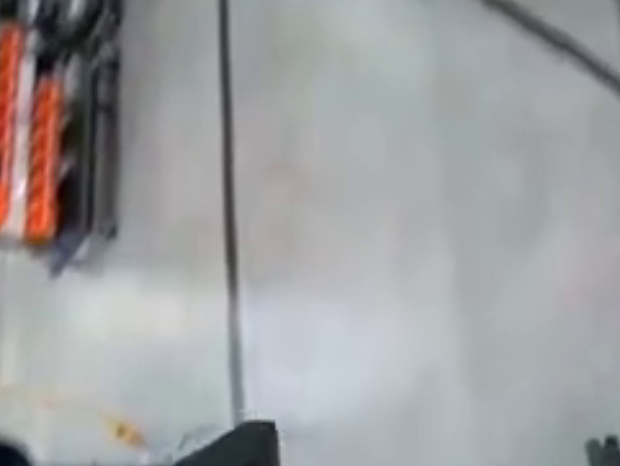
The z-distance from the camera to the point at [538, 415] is 4 feet.
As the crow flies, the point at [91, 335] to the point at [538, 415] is 8 feet.
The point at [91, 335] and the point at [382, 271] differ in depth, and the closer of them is the point at [382, 271].
